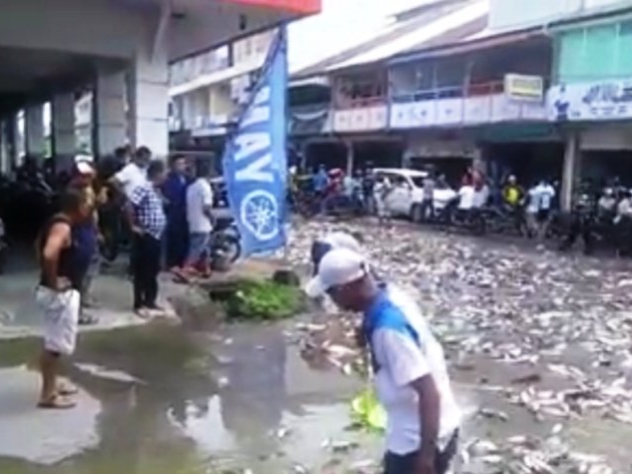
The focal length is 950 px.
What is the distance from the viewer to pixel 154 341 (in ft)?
28.5

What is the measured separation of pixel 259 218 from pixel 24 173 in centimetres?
1156

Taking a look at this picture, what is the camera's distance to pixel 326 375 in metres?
7.77

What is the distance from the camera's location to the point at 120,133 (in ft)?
48.3

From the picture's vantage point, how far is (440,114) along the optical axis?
29827 millimetres

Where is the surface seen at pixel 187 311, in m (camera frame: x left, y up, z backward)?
(1.35, -0.78, -9.99)

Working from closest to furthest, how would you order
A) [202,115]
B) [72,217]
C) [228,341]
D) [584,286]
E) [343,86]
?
[72,217], [228,341], [584,286], [343,86], [202,115]

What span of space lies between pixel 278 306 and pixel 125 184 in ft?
6.85

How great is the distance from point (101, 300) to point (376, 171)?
819 inches

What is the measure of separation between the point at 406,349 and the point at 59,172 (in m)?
15.9

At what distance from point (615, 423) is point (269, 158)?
537 cm

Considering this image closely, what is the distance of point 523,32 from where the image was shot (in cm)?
2536

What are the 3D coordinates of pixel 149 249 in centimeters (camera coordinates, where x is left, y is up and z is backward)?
(159, -12, -911)

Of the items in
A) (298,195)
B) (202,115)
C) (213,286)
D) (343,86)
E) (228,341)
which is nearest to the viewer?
(228,341)

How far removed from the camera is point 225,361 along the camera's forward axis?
26.7ft

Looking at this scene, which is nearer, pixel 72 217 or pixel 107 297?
pixel 72 217

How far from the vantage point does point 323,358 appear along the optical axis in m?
8.42

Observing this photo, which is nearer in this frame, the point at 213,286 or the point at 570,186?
the point at 213,286

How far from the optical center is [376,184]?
29253 millimetres

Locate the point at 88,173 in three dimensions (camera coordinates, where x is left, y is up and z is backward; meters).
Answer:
(1.82, 0.51, -7.65)

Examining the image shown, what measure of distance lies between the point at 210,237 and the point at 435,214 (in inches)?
598

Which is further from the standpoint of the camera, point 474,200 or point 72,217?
point 474,200

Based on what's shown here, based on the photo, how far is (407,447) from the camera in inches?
129
